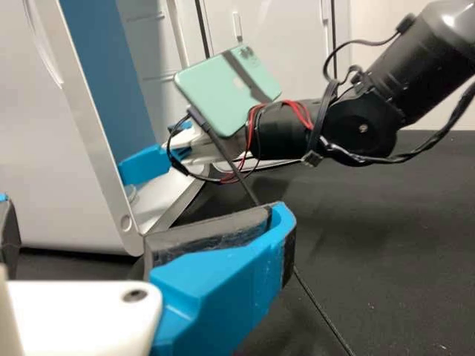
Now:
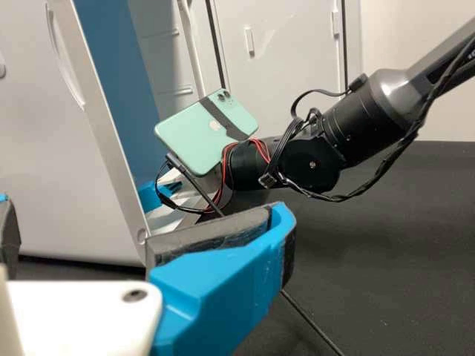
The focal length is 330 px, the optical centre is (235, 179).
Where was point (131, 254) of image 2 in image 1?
[114, 241]
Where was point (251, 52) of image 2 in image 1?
[239, 37]
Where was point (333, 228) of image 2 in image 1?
[321, 214]
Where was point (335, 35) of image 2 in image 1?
[324, 21]
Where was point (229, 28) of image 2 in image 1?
[216, 12]
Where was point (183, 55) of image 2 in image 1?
[169, 39]
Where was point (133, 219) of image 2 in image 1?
[116, 205]
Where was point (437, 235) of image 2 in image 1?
[424, 220]
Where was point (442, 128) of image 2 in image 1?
[430, 118]
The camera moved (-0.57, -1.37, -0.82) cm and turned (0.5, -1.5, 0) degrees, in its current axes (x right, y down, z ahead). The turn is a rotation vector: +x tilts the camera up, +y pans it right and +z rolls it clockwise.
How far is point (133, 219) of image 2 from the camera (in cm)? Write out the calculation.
In image 1: (116, 205)
Lens distortion: small
Corrected for the turn = (116, 205) rotated by (-0.5, 1.5, 0) degrees = (126, 208)
Parallax in y = 208 - 219 = -11 px
Pixels from centre = 208 - 179 = 29 px
Depth = (focal length * move down - pixels from centre * move ahead) / parallax = (330 * (-1.37) - 29 * (-0.82)) / (-11) = (-452.1 - (-23.78)) / (-11) = -428.32 / (-11) = 38.9 cm
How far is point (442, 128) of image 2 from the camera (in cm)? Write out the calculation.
In image 1: (430, 118)
Lens distortion: small
Corrected for the turn = (430, 118) rotated by (-0.5, 1.5, 0) degrees = (442, 120)
Parallax in y = 120 - 128 = -8 px, too small to triangulate
Estimated depth ≈ 62.1 cm
